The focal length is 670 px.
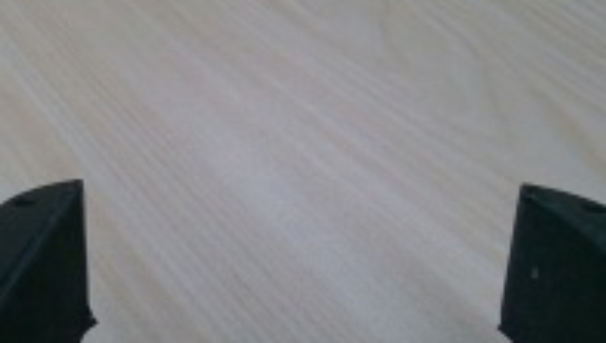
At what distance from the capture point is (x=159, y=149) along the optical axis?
17.4 cm

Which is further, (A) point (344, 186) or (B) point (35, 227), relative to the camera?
(A) point (344, 186)

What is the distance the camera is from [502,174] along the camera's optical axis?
0.595ft

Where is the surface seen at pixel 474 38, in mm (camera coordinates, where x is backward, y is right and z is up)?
(-216, 53, 41)

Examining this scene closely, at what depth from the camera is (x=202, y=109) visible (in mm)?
185

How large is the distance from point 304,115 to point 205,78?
3.1 cm

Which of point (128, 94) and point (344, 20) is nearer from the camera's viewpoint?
point (128, 94)

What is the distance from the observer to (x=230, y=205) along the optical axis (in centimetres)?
16.6

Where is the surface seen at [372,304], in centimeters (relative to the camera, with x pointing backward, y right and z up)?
(-15.3, 1.5, -3.0)

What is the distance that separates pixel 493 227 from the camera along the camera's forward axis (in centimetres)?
17.1

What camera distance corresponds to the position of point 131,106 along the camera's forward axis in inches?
7.20

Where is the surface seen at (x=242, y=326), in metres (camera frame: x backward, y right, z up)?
(-0.146, -0.013, -0.034)

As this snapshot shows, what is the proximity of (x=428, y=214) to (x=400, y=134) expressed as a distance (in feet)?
0.09

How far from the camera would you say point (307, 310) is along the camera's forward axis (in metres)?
0.15

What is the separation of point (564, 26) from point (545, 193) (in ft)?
0.47

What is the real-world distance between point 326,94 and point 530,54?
67mm

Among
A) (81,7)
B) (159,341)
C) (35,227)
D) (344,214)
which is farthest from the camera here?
(81,7)

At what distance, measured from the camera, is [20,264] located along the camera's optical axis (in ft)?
0.23

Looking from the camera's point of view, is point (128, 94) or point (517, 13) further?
point (517, 13)

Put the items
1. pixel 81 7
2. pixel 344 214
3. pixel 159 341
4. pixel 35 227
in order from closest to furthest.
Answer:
pixel 35 227 → pixel 159 341 → pixel 344 214 → pixel 81 7

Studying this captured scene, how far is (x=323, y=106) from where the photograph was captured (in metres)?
0.19
